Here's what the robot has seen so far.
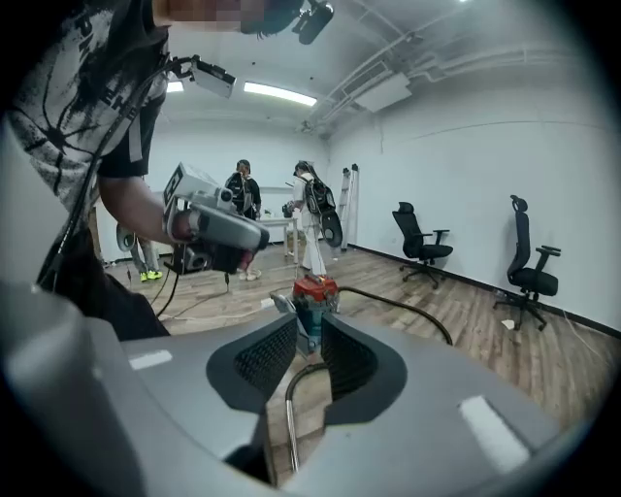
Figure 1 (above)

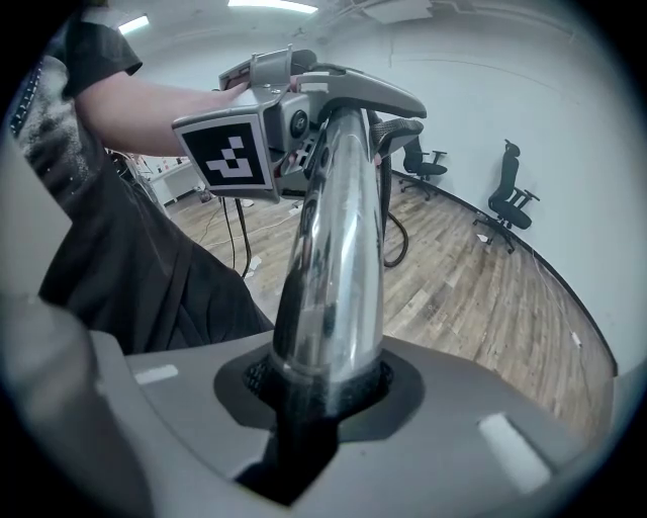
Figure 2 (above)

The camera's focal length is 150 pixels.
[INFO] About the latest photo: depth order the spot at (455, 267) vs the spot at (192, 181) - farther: the spot at (192, 181)
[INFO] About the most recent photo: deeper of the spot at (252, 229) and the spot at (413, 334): the spot at (252, 229)
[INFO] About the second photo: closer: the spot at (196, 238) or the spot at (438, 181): the spot at (196, 238)
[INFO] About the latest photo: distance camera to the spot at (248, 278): 1.12 m
